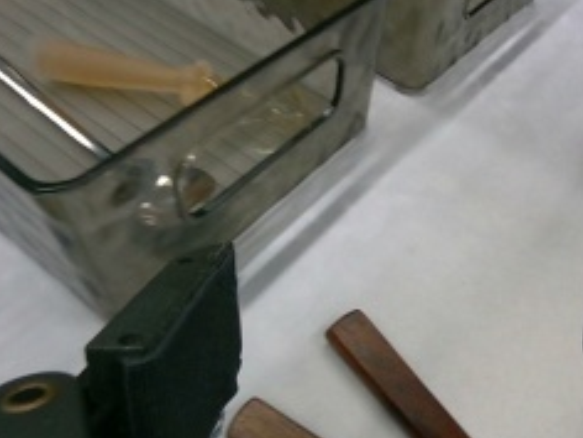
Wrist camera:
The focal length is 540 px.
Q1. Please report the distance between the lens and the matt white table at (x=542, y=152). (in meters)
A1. 0.257

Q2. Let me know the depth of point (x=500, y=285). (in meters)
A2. 0.210

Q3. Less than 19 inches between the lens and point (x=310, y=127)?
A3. yes

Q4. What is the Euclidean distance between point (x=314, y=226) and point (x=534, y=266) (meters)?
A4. 0.095

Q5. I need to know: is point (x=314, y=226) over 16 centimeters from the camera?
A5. yes

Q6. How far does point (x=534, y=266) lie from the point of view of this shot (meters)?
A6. 0.216

